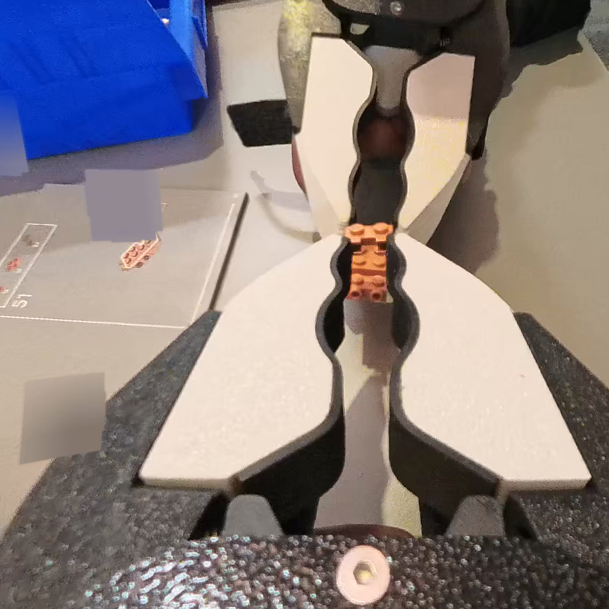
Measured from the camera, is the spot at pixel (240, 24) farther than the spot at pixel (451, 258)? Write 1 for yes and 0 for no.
1
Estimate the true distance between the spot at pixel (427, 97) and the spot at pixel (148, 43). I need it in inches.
7
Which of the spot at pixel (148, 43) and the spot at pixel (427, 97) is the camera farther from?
spot at pixel (148, 43)
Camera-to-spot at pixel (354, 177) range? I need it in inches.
7
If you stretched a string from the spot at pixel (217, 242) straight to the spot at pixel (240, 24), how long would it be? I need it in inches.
10
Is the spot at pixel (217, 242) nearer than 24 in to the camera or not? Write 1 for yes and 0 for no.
1
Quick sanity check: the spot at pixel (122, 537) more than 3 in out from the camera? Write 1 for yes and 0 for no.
0
